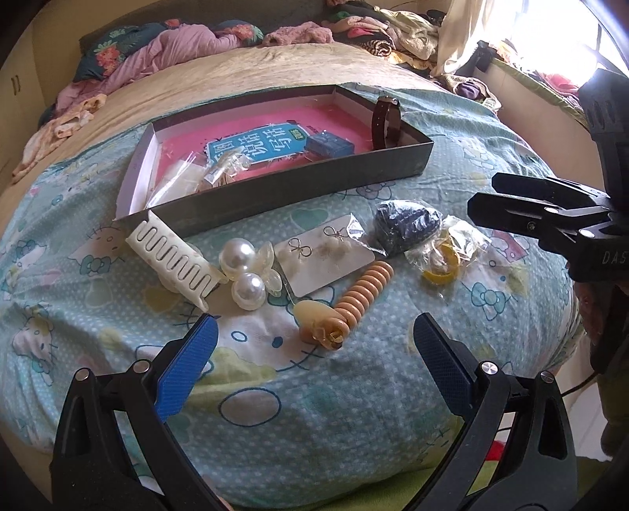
Point (360, 352) — depth? About 5.4 inches.
does the camera sit more than 6 inches from point (482, 248) yep
Determine whether point (447, 69) or point (349, 111) is closer to the camera. Pretty sure it's point (349, 111).
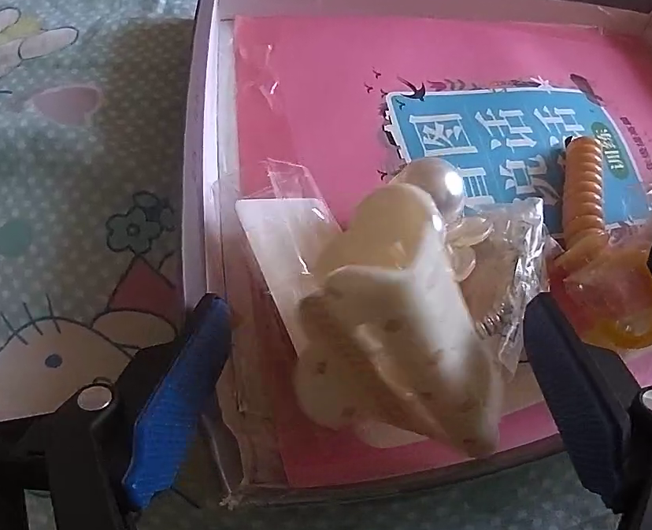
Point (170, 422) — depth? About 3.3 inches.
does the camera sit more than 3 inches from point (531, 418) yep
Determine whether point (138, 48) or point (325, 519) is closer to the camera. Pretty sure it's point (325, 519).
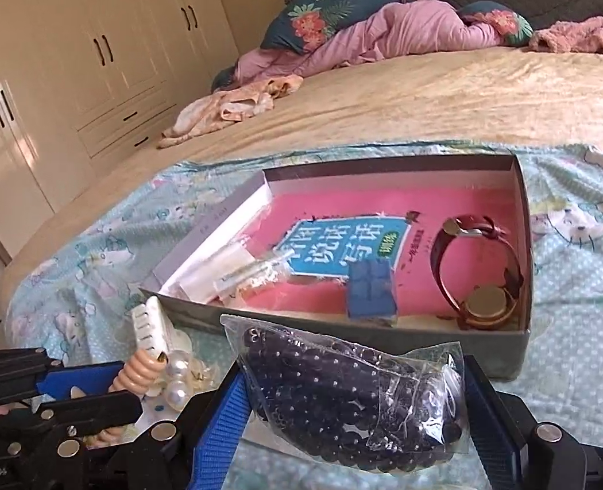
Point (153, 286) — depth? About 12.0 inches.
does the camera sit more than 4 inches from point (222, 358) yep
Determine whether point (165, 117) or point (452, 131) is closer to the camera. Pretty sure it's point (452, 131).
